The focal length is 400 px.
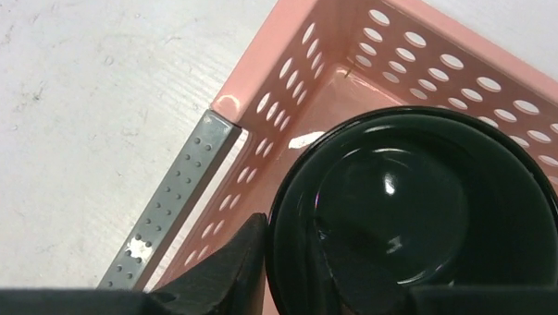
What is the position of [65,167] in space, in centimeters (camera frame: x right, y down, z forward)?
(-12.0, 0.6, 22.9)

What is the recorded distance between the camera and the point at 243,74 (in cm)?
13.4

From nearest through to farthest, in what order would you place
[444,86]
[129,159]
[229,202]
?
1. [444,86]
2. [229,202]
3. [129,159]

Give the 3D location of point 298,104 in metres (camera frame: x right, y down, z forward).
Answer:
(0.010, -0.025, 0.193)

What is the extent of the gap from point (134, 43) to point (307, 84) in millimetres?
106

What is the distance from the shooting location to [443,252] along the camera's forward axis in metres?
0.141

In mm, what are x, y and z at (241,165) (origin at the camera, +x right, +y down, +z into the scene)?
(-15, 4, 168)

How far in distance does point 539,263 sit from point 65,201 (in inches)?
9.03

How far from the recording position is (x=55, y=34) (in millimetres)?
233

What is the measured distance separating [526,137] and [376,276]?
0.108 meters

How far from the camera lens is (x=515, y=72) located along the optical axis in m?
0.123

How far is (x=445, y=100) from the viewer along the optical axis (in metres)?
0.170

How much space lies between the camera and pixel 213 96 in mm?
220

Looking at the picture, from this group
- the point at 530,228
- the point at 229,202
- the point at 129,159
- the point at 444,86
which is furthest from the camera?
the point at 129,159

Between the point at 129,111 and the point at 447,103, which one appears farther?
the point at 129,111

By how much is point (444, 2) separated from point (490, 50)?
9.8 cm

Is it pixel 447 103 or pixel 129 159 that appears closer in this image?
pixel 447 103

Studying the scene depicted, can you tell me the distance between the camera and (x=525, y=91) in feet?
0.412

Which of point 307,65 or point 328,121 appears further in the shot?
point 328,121

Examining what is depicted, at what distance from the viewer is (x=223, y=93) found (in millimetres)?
135

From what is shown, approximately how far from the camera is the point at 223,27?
0.725ft

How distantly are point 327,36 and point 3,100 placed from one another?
0.192 m

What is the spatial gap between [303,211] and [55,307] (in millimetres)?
109
